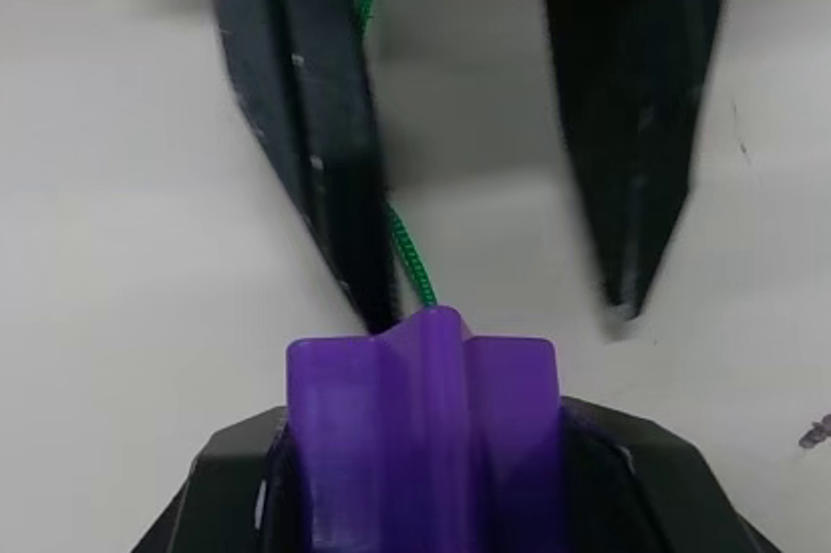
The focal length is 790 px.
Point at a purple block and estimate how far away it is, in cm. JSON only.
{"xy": [425, 427], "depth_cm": 8.3}
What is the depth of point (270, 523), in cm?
7.1
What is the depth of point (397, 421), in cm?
8.6
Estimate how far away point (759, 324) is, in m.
0.117
